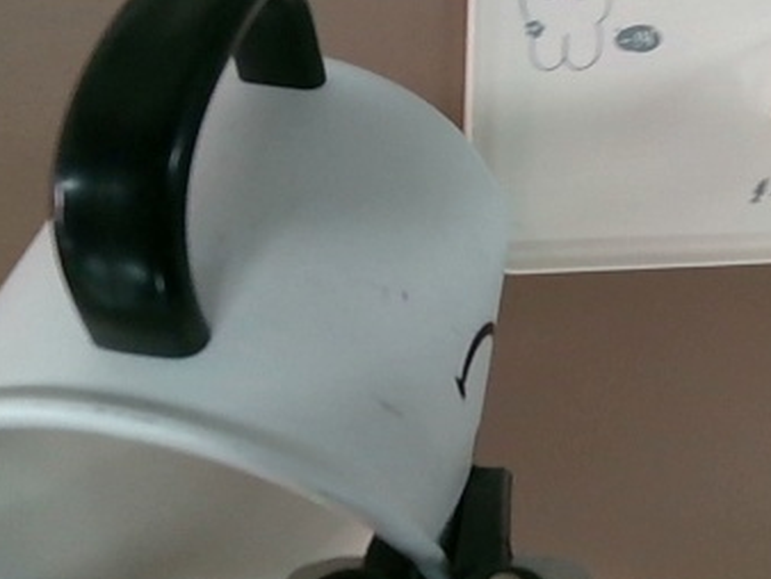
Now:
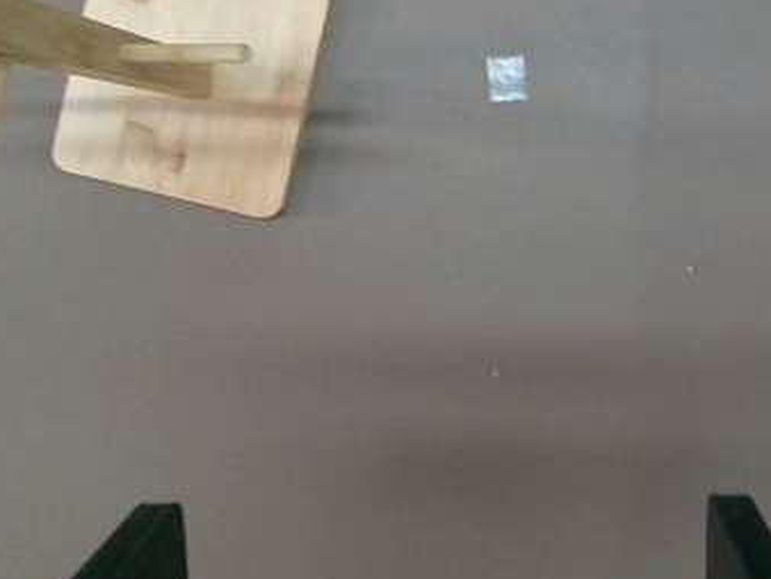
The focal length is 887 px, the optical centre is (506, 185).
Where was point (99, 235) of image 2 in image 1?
out of view
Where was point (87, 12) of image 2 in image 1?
out of view
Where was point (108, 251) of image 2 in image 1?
out of view
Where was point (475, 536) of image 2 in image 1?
out of view
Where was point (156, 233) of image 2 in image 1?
out of view
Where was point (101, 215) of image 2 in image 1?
out of view
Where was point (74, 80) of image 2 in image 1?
out of view
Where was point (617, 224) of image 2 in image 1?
out of view
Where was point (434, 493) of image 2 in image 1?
out of view
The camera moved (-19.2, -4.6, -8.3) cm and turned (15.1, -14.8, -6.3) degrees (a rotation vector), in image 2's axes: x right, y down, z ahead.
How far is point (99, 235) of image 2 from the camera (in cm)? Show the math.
Match in image 1: out of view, so can't triangulate
Depth ≈ 60.1 cm
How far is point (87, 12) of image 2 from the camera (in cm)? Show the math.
Match in image 1: out of view, so can't triangulate
Depth ≈ 59.4 cm
